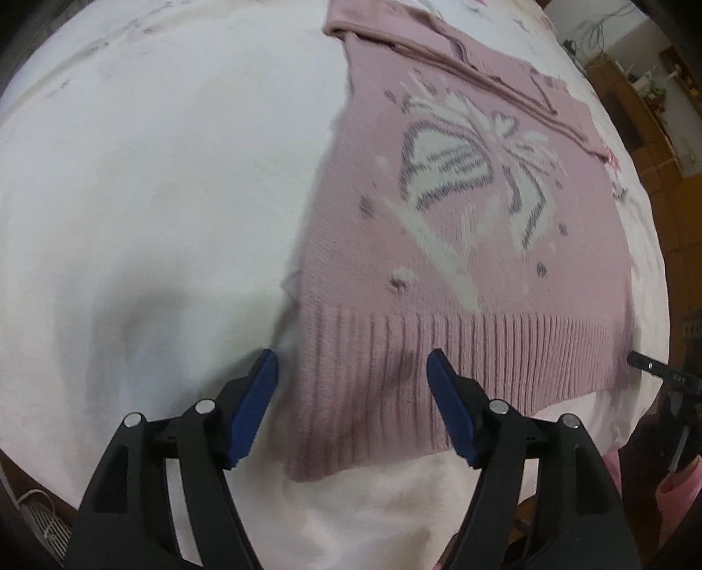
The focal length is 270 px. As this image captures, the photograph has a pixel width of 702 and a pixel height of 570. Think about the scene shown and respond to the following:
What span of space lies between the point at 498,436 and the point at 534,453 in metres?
0.020

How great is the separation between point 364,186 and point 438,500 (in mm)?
210

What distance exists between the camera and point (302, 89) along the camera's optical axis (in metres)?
0.154

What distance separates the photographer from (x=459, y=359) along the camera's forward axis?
0.141 m

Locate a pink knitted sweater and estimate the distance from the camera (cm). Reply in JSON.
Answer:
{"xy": [461, 245], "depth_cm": 15.7}

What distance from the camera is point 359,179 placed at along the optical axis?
0.487ft

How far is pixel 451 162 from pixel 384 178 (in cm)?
6.0

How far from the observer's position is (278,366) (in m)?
0.119

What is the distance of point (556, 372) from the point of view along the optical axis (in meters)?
0.162

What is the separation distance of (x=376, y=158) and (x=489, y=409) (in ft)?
0.487

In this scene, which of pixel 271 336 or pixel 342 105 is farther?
pixel 342 105

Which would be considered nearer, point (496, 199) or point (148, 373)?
point (148, 373)

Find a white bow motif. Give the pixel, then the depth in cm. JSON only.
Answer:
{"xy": [474, 175], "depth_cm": 17.4}

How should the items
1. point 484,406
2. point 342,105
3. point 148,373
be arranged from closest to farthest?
point 484,406, point 148,373, point 342,105

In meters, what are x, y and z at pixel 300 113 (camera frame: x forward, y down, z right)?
(0.150, -0.116, -0.034)

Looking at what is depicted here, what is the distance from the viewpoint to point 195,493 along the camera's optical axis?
4.0 cm

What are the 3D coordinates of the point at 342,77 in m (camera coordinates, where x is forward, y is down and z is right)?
(0.167, -0.168, -0.007)

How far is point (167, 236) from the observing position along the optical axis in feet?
0.385

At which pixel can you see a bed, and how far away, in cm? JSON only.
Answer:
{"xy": [145, 184], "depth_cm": 11.5}

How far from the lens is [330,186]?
145 mm

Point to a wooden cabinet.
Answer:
(651, 157)
